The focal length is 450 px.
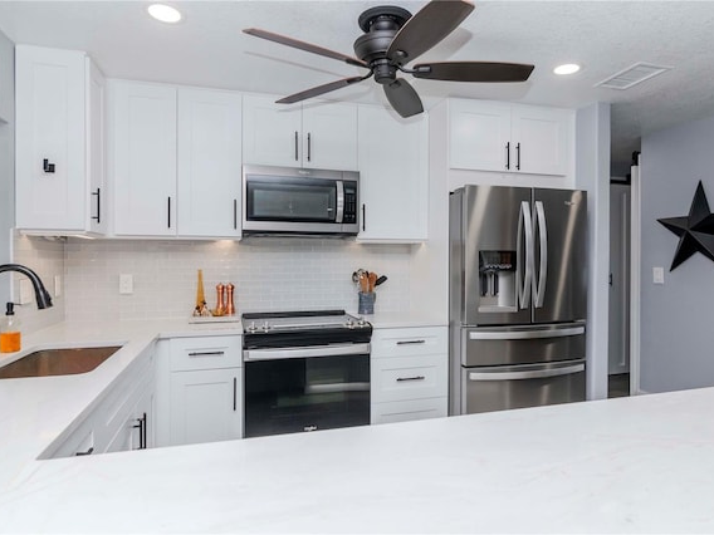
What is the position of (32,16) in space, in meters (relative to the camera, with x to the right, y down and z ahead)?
(-1.40, -1.08, 1.96)

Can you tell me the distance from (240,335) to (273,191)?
0.90 meters

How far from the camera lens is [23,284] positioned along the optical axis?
89.4 inches

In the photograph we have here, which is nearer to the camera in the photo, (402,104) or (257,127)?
(402,104)

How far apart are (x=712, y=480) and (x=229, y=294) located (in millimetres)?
2721

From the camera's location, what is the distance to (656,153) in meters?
3.63

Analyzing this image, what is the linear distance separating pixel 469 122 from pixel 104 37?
6.87ft

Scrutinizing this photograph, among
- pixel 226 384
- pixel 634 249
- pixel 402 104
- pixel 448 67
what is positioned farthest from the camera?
pixel 634 249

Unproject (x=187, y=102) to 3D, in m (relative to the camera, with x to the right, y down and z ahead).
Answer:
(-1.02, -1.00, 2.73)

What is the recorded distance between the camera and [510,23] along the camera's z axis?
6.29 ft

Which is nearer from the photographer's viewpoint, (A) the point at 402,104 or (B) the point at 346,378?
(A) the point at 402,104

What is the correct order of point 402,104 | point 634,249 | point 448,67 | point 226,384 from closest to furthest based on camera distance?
point 448,67, point 402,104, point 226,384, point 634,249

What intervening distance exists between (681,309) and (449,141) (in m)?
2.32

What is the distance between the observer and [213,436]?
2.52 m

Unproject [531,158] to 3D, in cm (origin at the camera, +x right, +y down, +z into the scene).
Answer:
(121, -75, 305)

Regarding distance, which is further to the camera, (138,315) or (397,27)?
(138,315)

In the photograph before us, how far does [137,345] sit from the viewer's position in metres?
2.11

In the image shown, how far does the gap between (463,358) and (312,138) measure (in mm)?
1703

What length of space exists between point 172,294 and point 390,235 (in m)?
1.51

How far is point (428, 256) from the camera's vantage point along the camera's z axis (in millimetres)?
3174

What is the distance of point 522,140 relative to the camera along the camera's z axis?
303 cm

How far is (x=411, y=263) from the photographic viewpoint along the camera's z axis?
3.44m

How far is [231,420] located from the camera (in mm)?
2535
